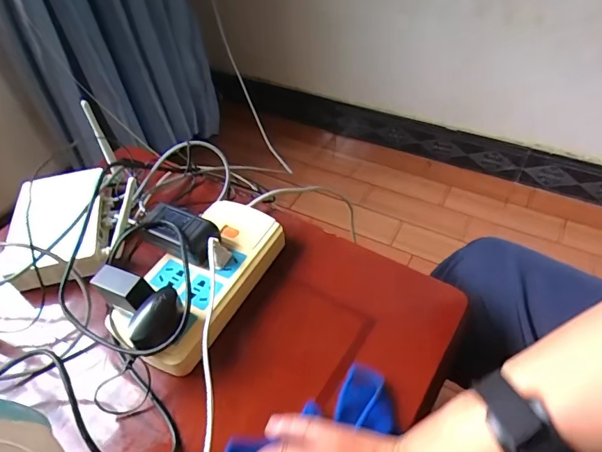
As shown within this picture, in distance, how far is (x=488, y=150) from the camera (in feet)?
4.172

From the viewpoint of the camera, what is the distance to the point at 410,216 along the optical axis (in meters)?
1.208

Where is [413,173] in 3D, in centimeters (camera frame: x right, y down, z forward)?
(36.4, -17.0, 136.2)

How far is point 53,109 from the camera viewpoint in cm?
104.8

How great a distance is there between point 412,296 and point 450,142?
3.216ft

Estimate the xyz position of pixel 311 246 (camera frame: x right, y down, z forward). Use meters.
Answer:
(0.012, 0.025, 0.514)

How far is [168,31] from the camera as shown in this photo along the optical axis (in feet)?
3.795

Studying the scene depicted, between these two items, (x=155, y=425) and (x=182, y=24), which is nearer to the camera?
(x=155, y=425)

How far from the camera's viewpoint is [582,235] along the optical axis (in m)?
1.154

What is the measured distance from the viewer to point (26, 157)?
114.2 cm

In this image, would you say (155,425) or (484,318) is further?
(484,318)

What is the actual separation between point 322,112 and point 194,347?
3.875ft

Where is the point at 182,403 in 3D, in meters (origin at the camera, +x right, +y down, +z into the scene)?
(-0.112, 0.169, 0.401)

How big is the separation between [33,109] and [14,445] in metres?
1.035

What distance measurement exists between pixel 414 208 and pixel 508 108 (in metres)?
0.362

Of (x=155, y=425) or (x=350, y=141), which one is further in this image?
(x=350, y=141)

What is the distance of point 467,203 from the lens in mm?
1255

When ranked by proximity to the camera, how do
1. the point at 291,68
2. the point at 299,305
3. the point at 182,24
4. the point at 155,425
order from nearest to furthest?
the point at 155,425, the point at 299,305, the point at 182,24, the point at 291,68

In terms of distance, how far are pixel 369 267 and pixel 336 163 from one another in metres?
0.980

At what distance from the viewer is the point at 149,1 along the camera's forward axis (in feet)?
3.530

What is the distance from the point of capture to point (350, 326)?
442mm

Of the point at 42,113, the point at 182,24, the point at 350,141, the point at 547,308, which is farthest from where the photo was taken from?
the point at 350,141

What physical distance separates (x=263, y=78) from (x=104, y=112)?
0.556 metres
